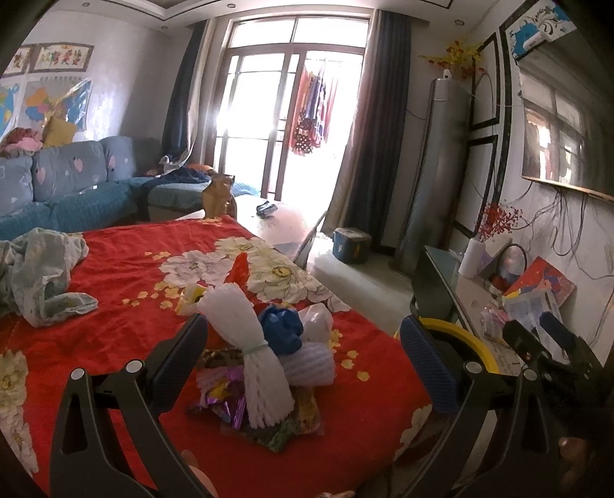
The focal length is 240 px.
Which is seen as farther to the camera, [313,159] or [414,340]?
[313,159]

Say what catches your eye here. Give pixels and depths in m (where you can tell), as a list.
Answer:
- bunched grey-green cloth (42,276)
- white foam net sleeve (250,356)
- table (115,276): 0.349 m
- clear plastic wad (317,318)
- crumpled blue bag (280,330): 0.223 m

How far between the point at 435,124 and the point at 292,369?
2064mm

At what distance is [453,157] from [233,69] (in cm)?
267.4

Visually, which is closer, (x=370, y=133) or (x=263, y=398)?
(x=263, y=398)

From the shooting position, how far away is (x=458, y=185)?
5.487 feet

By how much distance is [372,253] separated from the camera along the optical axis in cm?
227.9

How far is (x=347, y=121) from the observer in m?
2.535

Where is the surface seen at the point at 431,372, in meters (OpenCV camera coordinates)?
(0.049, 0.047, 0.073)

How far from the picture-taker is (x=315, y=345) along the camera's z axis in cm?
23.0

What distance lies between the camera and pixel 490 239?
37.02 inches

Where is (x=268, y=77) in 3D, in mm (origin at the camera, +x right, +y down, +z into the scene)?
(-436, -2027, 2178)

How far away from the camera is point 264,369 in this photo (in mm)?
180

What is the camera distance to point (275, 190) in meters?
2.648

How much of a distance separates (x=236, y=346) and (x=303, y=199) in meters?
2.773

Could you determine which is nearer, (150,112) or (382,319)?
(382,319)

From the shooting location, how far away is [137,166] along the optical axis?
2.226 meters

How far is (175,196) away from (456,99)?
249.6cm
